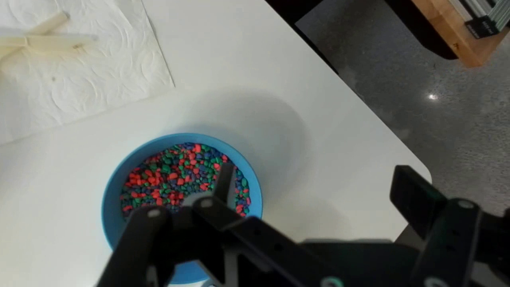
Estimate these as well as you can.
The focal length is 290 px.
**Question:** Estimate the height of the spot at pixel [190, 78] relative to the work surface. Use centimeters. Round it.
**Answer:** The spot at pixel [190, 78] is 0 cm above the work surface.

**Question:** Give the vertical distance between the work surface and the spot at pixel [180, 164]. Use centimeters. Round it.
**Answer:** The spot at pixel [180, 164] is 3 cm above the work surface.

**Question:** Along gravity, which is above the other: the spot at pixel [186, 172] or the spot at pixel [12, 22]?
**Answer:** Of the spot at pixel [186, 172] and the spot at pixel [12, 22], the spot at pixel [186, 172] is higher.

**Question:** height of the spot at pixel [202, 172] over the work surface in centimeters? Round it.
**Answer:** Relative to the work surface, the height of the spot at pixel [202, 172] is 4 cm.

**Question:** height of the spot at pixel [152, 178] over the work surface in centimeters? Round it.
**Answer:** The spot at pixel [152, 178] is 4 cm above the work surface.

